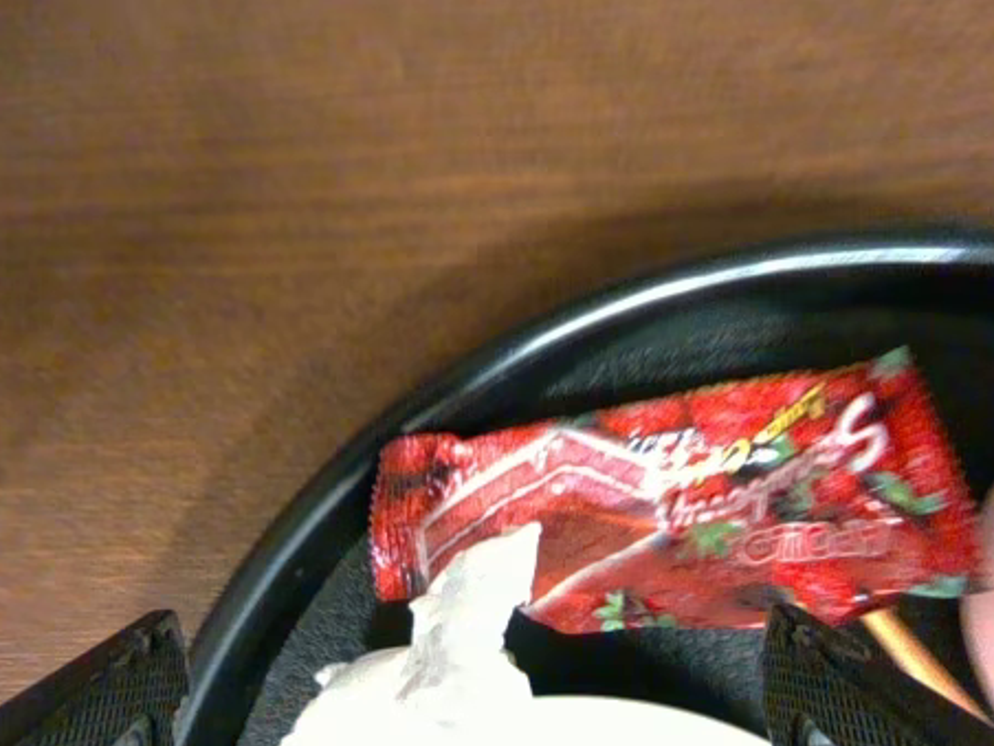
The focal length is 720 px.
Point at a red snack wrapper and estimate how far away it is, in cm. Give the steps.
Position in the image: (744, 494)
Opposite edges: (374, 573), (956, 470)
Size in pixels = √((956 − 374)² + (573 − 470)²) = 591 px
Actual size ≈ 13.1 cm
Distance from the camera = focal length × actual size / size in pixels = 720 × 13.1 / 591 = 16.0 cm
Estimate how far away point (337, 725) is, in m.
0.155
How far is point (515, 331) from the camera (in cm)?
16.5
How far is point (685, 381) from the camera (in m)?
0.177
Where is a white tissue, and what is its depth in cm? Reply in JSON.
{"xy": [405, 725], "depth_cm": 15.2}
